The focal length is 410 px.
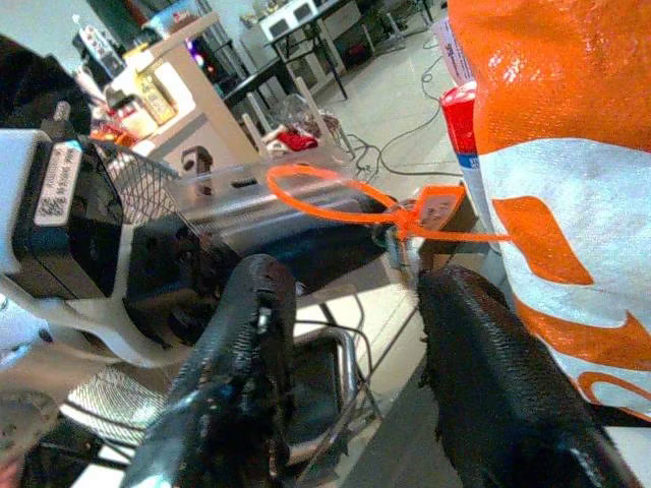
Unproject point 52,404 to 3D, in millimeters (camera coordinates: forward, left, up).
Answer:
(190, 126, -76)

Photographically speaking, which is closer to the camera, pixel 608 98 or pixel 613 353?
pixel 608 98

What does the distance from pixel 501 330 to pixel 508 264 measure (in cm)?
23.1

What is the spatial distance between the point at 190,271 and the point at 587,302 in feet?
0.700

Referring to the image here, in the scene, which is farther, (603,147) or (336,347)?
(336,347)

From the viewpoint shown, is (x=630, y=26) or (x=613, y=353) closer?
(x=630, y=26)

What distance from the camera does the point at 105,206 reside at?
135 mm

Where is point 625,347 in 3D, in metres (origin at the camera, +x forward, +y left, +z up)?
(0.231, -0.169, -0.061)

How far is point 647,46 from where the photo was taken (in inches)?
5.38

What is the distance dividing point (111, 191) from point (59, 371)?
0.294 ft

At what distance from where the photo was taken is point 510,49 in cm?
18.4

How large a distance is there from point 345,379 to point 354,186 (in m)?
0.646

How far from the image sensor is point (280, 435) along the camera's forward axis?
67 millimetres

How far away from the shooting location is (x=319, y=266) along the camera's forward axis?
0.145m

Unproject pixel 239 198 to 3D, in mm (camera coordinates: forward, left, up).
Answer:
(146, 30, 14)

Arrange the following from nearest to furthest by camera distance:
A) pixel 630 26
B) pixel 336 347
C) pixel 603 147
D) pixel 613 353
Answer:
pixel 630 26 → pixel 603 147 → pixel 613 353 → pixel 336 347

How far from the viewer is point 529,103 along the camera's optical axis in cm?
18.6

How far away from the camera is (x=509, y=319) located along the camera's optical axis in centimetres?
7.3

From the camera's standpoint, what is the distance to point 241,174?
15.2 centimetres

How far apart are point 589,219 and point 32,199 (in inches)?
8.67

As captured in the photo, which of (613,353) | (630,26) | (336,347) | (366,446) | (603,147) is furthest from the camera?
(336,347)

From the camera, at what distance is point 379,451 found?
36.8cm

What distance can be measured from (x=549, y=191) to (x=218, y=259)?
0.540 feet
